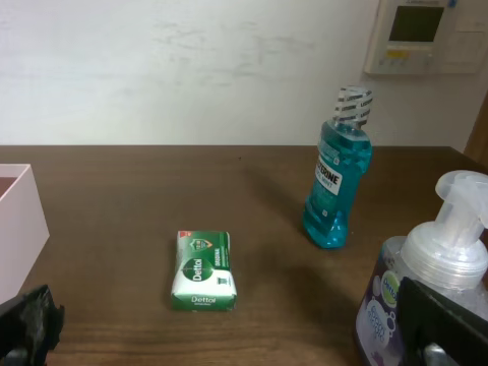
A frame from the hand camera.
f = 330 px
From this camera angle, which side of the pump bottle at (440, 257) should you avoid searching to find the green soap packet at (202, 291): left or right? Answer in JSON.
Answer: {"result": "right"}
If the camera faces along -z, as in OpenGL, which would have the smaller z coordinate, the teal mouthwash bottle at (345, 145) or the pump bottle at (440, 257)? Answer in JSON.
Answer: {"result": "the teal mouthwash bottle"}
Which way should a virtual pan shift the view, right or left, so that the pump bottle at (440, 257) drifts toward the edge? Answer in JSON.
Answer: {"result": "left"}
To come at the teal mouthwash bottle at (345, 145) from its side facing the gripper, should you approach it from its right or left, in the camera's view? Answer in JSON.
Answer: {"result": "left"}
If a scanner bar swept this photo starting at its right side, which would it pass over sooner, the green soap packet at (202, 291) or the teal mouthwash bottle at (345, 145)? Answer in JSON.
Answer: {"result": "the teal mouthwash bottle"}
A robot ignoring depth compares the image sizes of the pump bottle at (440, 257) and the green soap packet at (202, 291). Would it underestimate or overestimate the true size of the pump bottle at (440, 257) relative to the green soap packet at (202, 291)? Answer in JSON.
Answer: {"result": "overestimate"}
